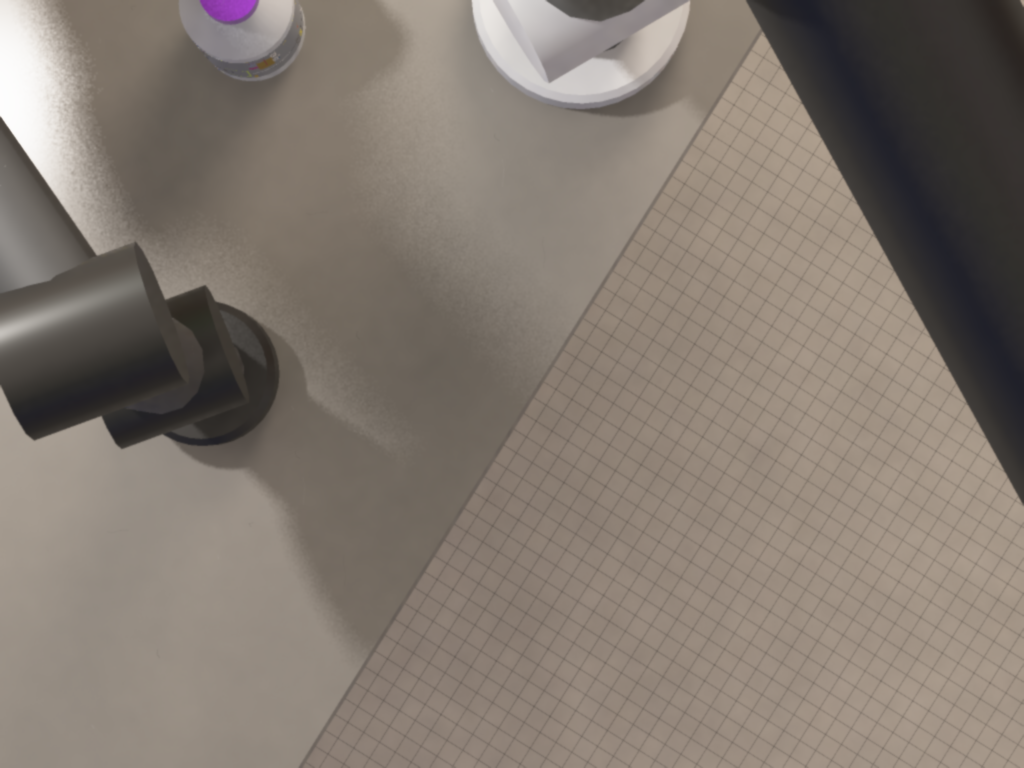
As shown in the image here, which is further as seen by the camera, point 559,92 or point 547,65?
point 559,92

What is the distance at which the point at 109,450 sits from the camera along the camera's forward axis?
1.504 meters

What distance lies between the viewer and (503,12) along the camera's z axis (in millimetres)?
1373

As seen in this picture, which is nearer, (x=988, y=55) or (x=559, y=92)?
(x=988, y=55)

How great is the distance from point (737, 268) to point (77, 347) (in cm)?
120.7

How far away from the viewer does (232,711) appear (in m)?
1.502

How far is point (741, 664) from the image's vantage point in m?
2.200

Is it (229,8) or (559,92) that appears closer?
(229,8)

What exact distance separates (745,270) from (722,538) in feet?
0.713

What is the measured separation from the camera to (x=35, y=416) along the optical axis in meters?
1.063

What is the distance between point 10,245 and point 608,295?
3.813 ft

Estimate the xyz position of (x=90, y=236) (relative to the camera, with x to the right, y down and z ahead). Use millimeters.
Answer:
(-233, -81, 1505)

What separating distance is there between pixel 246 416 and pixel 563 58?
0.279 meters

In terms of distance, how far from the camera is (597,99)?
1474 millimetres

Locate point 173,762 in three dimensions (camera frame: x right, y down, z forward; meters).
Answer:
(-0.186, 0.208, 1.501)

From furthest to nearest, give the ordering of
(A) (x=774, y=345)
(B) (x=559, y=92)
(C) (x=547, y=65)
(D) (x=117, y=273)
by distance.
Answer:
(A) (x=774, y=345), (B) (x=559, y=92), (C) (x=547, y=65), (D) (x=117, y=273)

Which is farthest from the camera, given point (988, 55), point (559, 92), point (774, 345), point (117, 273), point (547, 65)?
point (774, 345)

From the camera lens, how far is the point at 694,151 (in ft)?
7.238

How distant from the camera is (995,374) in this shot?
2.676 ft

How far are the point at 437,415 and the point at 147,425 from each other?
249mm

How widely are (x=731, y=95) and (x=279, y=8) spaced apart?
85.2cm

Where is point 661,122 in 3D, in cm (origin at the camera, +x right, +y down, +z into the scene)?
(8.3, -14.4, 150.6)

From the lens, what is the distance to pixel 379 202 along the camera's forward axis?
1.506 metres
